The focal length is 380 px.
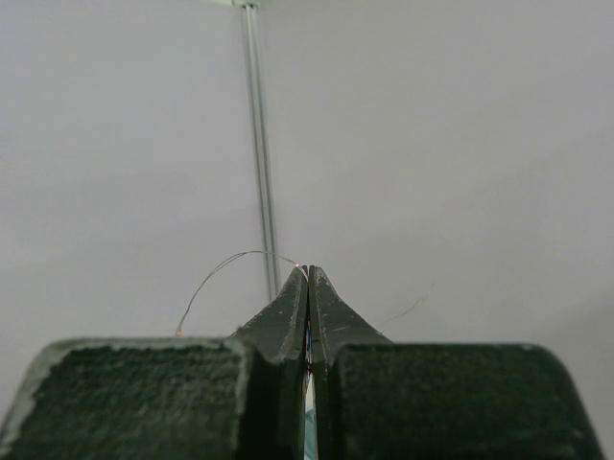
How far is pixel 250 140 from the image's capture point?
0.986m

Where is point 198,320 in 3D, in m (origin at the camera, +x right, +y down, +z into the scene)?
(-0.292, 0.228, 0.967)

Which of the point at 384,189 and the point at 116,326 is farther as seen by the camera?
the point at 116,326

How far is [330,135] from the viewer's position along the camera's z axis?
32.31 inches

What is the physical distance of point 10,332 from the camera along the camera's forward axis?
69.1cm

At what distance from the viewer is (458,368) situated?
33 millimetres

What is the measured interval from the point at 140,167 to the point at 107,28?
271mm

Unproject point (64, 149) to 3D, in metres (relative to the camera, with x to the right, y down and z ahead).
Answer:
(-0.467, -0.158, 0.703)

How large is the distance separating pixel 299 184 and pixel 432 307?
422 mm

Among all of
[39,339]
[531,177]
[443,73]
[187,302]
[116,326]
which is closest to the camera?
[531,177]

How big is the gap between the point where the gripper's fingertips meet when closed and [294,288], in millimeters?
33

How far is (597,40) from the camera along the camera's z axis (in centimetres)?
47.1

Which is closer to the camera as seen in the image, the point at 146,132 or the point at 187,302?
the point at 146,132

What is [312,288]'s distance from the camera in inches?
4.61

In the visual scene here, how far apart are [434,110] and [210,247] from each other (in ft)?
2.021

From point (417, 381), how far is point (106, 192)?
2.802ft

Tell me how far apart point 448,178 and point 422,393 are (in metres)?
0.673

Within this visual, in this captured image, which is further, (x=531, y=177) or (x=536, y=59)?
(x=531, y=177)

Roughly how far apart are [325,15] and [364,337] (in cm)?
82.2

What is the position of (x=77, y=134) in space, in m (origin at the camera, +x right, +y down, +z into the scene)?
(-0.449, -0.188, 0.712)

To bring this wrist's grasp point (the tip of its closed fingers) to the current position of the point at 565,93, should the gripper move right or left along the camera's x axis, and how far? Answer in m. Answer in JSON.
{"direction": "right", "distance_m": 0.348}

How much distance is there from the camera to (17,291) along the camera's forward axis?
0.688m

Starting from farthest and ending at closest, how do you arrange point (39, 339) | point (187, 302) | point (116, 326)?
point (187, 302) > point (116, 326) > point (39, 339)

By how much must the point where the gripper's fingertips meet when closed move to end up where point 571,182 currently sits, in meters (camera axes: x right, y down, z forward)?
(0.370, -0.087, 0.377)

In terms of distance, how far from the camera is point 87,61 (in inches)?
27.74

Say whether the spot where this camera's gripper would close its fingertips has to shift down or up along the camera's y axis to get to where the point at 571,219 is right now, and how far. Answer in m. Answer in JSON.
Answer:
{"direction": "up", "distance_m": 0.035}

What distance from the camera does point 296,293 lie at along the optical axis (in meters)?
0.112
